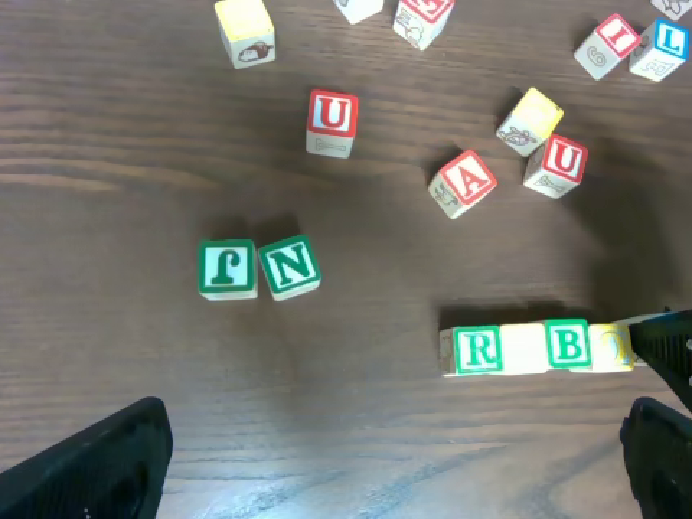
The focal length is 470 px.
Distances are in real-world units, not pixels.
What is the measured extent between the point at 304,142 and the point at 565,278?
207mm

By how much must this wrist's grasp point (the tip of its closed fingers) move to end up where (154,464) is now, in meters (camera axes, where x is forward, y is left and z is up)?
(0.002, 0.046, -0.007)

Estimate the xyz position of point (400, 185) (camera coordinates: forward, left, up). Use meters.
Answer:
(0.324, -0.038, 0.052)

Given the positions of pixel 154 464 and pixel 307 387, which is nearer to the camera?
pixel 154 464

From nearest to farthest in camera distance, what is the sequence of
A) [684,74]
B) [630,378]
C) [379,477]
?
[379,477] → [630,378] → [684,74]

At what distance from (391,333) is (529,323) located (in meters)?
0.10

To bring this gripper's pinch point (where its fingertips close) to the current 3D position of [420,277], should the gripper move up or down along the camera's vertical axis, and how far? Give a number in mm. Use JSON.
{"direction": "up", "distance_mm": 22}

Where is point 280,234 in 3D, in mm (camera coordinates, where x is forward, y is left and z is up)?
(308, 41, 16)

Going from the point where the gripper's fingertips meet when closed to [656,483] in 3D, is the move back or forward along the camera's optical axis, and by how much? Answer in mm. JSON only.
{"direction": "back", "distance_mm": 19}

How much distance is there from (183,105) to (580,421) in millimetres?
338

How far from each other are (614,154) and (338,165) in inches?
8.61

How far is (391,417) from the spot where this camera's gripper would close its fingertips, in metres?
0.21

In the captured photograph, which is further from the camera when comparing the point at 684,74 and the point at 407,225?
the point at 684,74

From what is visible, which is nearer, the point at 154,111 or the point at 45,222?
the point at 45,222

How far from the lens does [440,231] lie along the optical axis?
1.048 feet

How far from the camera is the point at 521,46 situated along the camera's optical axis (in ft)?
1.19

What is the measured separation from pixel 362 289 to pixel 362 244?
0.098 ft

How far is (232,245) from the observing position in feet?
0.89

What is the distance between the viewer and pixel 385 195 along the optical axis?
321 mm

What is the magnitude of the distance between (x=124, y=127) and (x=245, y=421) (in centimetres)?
20.0

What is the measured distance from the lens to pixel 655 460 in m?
0.08

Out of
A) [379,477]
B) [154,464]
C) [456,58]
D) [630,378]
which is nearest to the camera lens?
[154,464]

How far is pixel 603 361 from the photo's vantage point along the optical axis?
0.28 meters

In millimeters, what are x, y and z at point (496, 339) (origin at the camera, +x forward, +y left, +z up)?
(276, -91, -48)

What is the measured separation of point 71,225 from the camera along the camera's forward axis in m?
0.30

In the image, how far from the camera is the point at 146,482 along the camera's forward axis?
0.308 feet

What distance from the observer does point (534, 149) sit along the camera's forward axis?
12.76 inches
